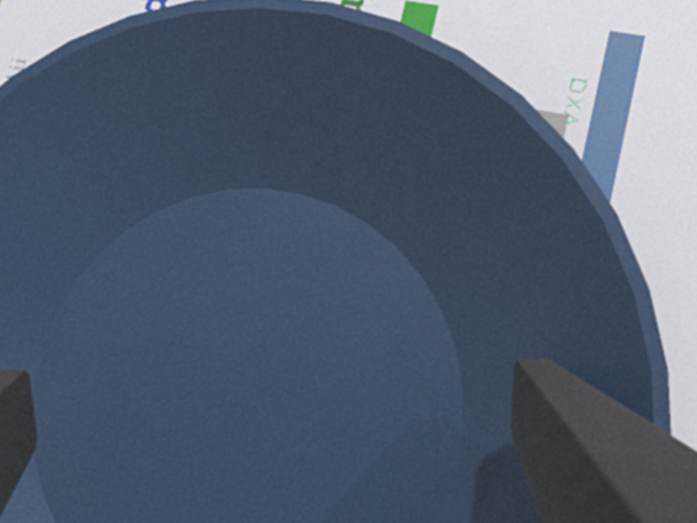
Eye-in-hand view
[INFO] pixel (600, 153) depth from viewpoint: 19.4 centimeters
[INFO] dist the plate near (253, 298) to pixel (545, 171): 7.1 centimeters
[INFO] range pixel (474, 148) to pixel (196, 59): 6.6 centimeters
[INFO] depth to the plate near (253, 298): 19.7 centimeters
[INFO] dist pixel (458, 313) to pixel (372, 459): 3.7 centimeters
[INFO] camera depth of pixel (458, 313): 18.7 centimeters
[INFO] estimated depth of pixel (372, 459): 18.6 centimeters
